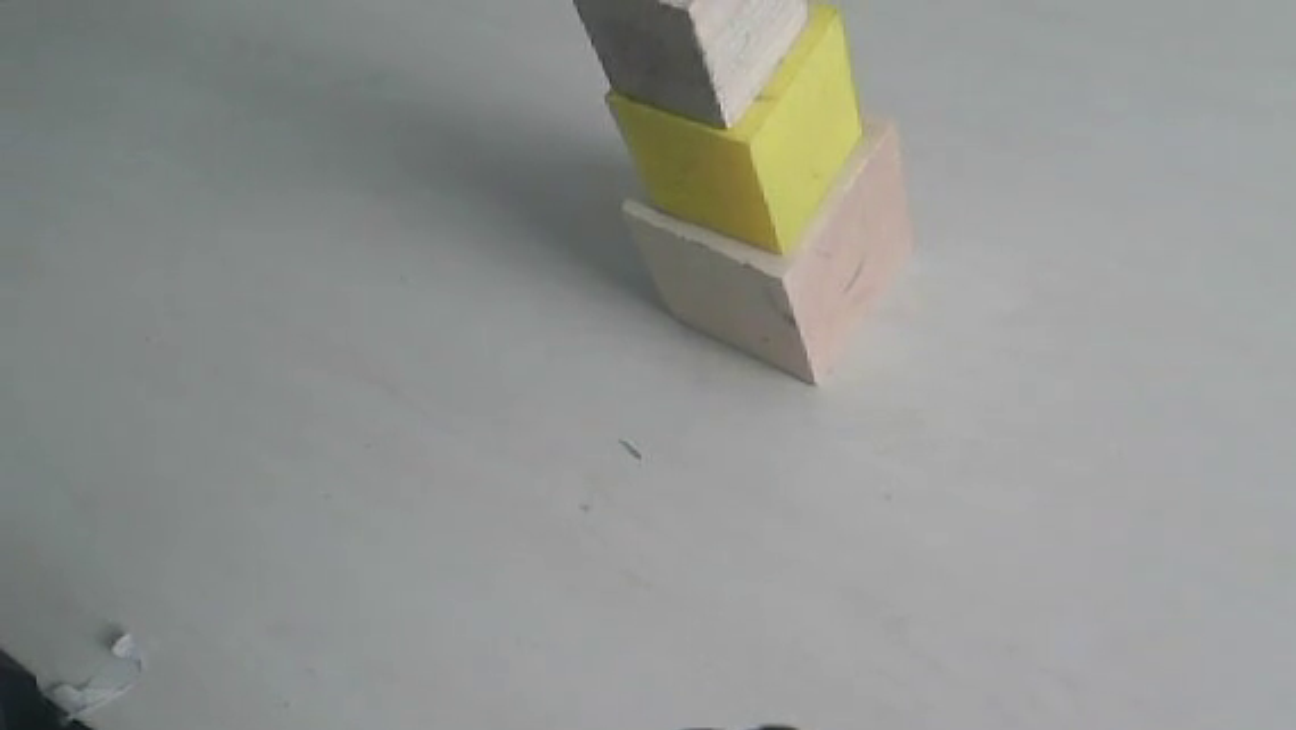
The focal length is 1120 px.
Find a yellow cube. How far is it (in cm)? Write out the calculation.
Location: (756, 180)
Endpoints: (649, 193), (856, 106)
Size in pixels = √((856 − 649)² + (193 − 106)²) = 225 px
Physical size ≈ 8.2 cm
Depth = focal length × physical size / size in pixels = 1120 × 8.2 / 225 = 40.8 cm
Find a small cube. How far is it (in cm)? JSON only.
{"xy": [790, 308], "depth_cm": 42.7}
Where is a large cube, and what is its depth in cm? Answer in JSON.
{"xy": [694, 57], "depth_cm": 34.0}
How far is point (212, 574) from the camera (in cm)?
51.4
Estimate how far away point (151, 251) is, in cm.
61.1
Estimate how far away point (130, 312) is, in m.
0.595
